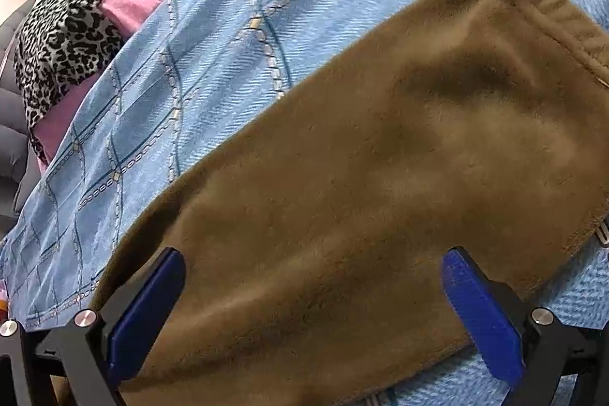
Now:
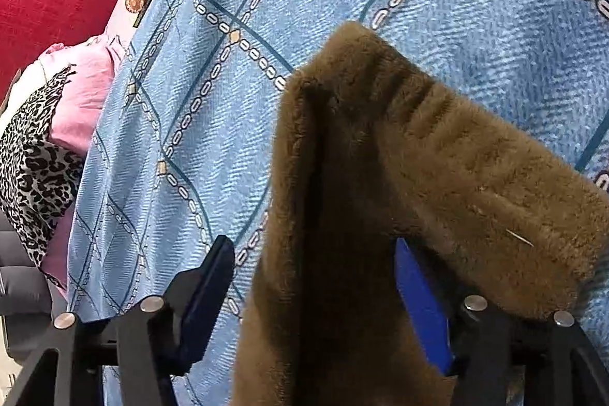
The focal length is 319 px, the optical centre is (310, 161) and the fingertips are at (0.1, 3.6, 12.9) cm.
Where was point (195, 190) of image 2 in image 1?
[282, 49]
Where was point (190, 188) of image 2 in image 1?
[277, 46]
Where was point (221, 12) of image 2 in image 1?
out of view
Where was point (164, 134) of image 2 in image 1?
out of view
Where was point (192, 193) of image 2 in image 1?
[278, 51]
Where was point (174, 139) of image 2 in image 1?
[279, 2]
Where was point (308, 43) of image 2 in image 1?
out of view
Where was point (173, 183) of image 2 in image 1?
[260, 38]
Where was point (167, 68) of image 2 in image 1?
out of view
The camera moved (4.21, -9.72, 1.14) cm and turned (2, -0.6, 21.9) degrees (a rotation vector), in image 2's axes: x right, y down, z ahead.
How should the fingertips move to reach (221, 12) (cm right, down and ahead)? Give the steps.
Same point in image 1: out of view, so can't triangulate
Depth by eye ~ 24.8 cm
Right of the camera ~ -7.8 cm
Down from the camera ~ -13.0 cm
From the fingertips = (right, down, depth) - fingertips = (-7.8, -13.0, 24.8) - (0.1, 3.6, 12.9) = (-7.9, -16.6, 11.9) cm
Between the fingers? no
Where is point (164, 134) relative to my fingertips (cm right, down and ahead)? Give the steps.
Same point in image 1: out of view, so can't triangulate
Depth by eye ~ 28.0 cm
Right of the camera ~ -13.9 cm
Down from the camera ~ -2.6 cm
From the fingertips = (right, down, depth) - fingertips = (-13.9, -2.6, 28.0) - (0.1, 3.6, 12.9) = (-14.0, -6.2, 15.1) cm
Between the fingers? no
